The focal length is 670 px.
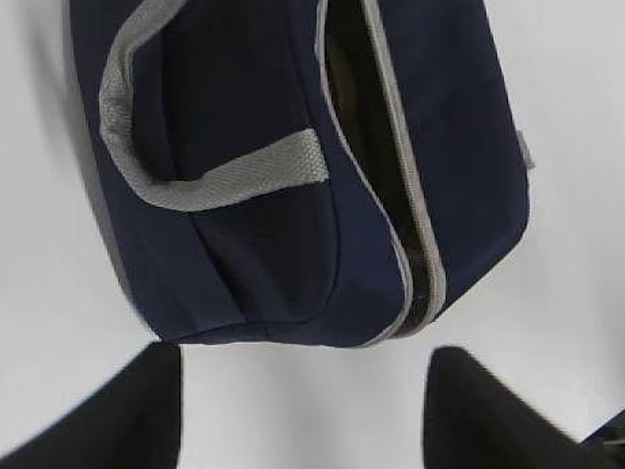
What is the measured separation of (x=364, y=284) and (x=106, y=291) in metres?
0.22

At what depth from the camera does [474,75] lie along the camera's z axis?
30.6 centimetres

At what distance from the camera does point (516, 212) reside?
30.7cm

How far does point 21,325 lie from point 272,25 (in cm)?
24.9

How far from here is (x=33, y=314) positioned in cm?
39.8

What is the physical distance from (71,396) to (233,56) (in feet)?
0.79

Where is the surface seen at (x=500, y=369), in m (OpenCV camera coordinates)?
(0.158, 0.113, 0.567)

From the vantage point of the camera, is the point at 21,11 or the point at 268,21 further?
the point at 21,11

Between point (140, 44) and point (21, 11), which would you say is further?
point (21, 11)

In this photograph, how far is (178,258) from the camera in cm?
34.7

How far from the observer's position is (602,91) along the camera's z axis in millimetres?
692

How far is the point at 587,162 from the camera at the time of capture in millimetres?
665

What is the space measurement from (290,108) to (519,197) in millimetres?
124

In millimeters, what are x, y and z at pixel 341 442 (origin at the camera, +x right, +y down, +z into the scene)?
(21, 151, 485)

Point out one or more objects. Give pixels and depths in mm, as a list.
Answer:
- bag [260,142]: 261 mm

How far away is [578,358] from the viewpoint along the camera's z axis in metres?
0.61

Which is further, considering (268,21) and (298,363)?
(298,363)

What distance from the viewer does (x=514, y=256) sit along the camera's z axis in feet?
1.96
